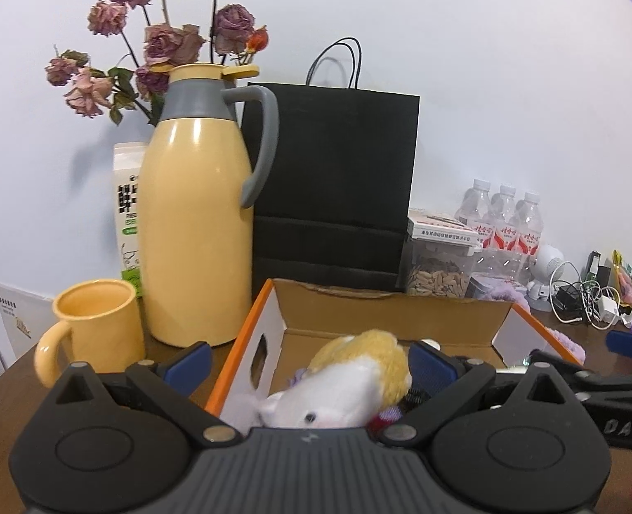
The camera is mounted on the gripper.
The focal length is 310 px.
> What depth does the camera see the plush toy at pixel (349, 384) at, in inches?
7 in
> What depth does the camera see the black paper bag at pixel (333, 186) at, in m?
0.43 m
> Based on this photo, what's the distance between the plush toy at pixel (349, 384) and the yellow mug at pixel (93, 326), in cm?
23 cm
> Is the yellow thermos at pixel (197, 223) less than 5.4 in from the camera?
No
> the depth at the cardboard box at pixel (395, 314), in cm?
36 cm
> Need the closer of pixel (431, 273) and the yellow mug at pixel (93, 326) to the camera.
The yellow mug at pixel (93, 326)
